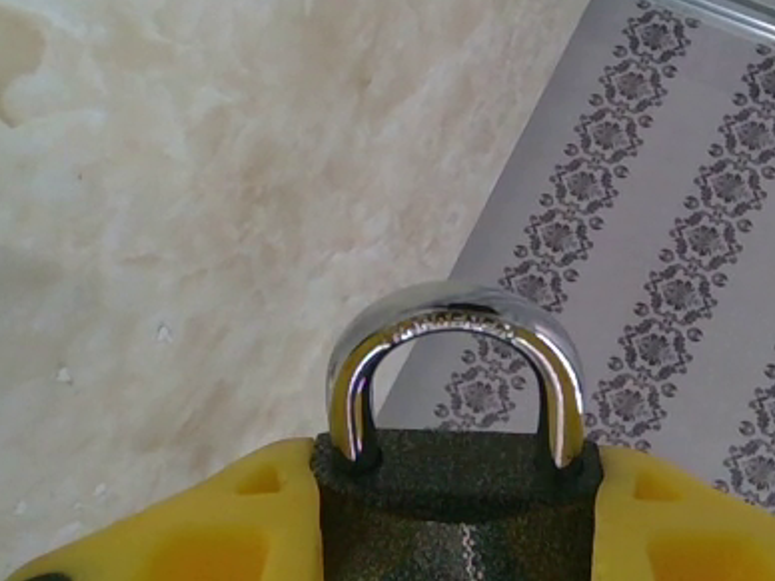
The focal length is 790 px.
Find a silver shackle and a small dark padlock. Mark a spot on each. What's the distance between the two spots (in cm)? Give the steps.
Silver shackle: at (438, 306), depth ~ 8.4 cm
Small dark padlock: at (456, 532), depth ~ 7.8 cm
Gap across the image ~ 2.2 cm
Depth gap = 8.4 - 7.8 = 0.6 cm
Distance = sqrt(gap across the image**2 + depth gap**2) = sqrt(2.2**2 + 0.6**2) = 2.3 cm
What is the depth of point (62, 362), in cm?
26.6
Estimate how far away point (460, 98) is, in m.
0.546
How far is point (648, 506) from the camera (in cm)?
7.7
